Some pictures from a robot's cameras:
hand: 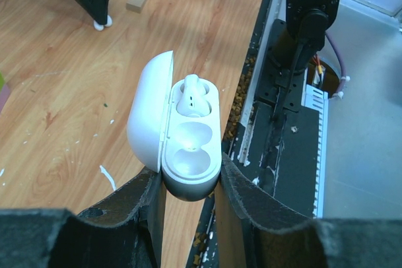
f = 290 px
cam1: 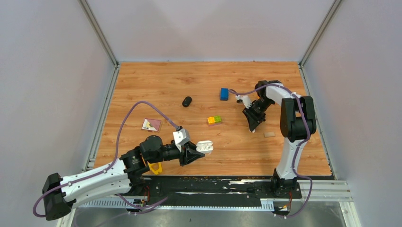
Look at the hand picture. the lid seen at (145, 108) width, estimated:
0.5 inches
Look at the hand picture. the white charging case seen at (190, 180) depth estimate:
4.2 inches
